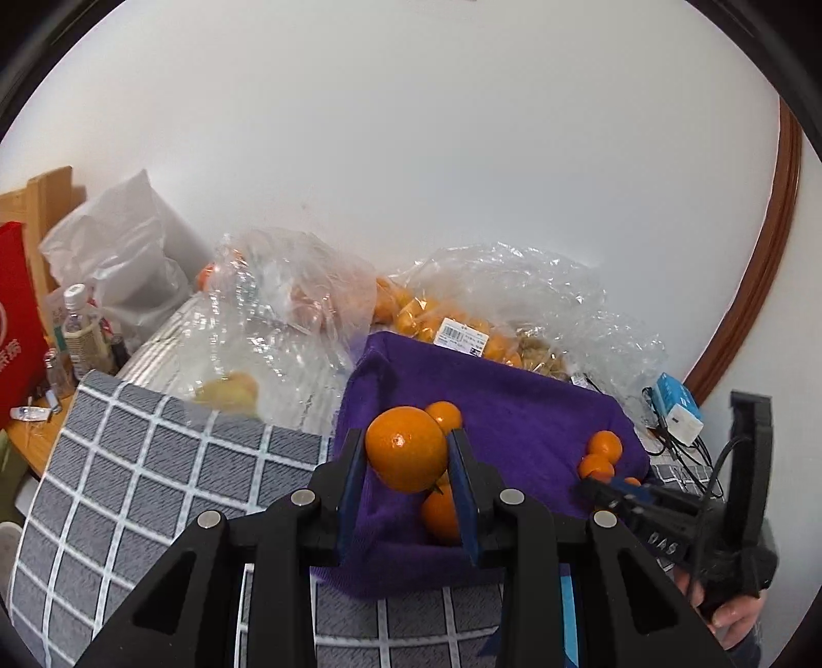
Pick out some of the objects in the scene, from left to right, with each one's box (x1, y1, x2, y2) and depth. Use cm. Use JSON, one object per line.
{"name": "clear plastic bag", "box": [178, 229, 377, 435], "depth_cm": 26.3}
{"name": "purple towel", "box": [317, 332, 649, 598], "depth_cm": 30.7}
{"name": "clear plastic bag", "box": [387, 243, 665, 424], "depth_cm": 40.9}

